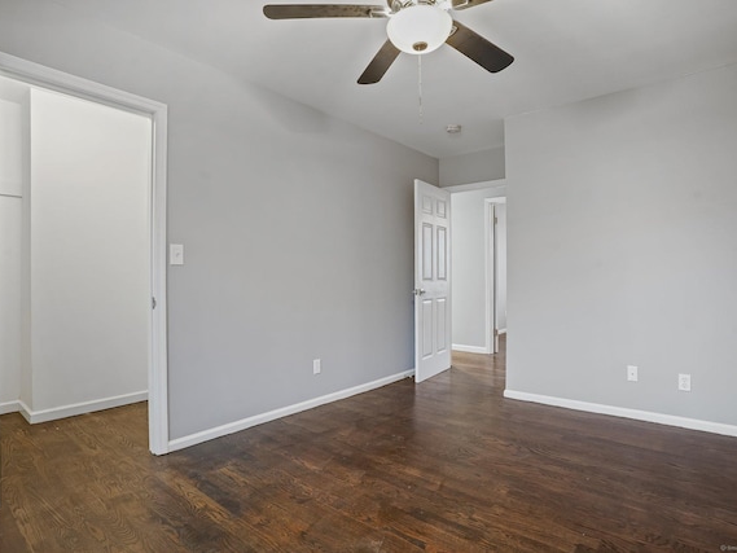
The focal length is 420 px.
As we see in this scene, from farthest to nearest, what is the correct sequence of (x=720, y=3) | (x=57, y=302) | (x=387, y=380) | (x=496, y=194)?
(x=496, y=194) > (x=387, y=380) > (x=57, y=302) > (x=720, y=3)

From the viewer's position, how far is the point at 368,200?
3.96 m

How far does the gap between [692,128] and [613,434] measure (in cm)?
217

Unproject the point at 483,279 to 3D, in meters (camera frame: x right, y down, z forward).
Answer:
(1.62, 0.03, 5.85)

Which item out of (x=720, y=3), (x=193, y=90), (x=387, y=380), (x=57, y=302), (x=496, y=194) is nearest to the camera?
(x=720, y=3)

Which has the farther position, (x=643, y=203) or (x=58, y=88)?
(x=643, y=203)

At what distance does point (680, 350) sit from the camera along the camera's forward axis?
290cm

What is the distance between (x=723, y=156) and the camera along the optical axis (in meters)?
2.77

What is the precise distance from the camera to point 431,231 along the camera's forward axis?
4.37m

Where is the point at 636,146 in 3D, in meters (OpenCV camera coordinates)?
(1.99, -0.96, 3.07)

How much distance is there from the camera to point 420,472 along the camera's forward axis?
225cm

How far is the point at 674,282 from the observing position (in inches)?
115

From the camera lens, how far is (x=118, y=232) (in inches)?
141

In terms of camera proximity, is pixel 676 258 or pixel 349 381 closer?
pixel 676 258

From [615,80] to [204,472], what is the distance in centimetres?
367

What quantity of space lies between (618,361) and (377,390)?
2011 mm

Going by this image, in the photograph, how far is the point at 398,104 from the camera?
3338 millimetres

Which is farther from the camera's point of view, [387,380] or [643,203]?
[387,380]

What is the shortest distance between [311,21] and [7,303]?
3.14m

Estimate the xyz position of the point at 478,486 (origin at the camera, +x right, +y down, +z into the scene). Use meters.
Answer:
(0.55, 1.05, 2.09)

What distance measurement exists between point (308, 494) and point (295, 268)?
170cm

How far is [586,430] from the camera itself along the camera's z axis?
2848mm

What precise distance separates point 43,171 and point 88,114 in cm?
58
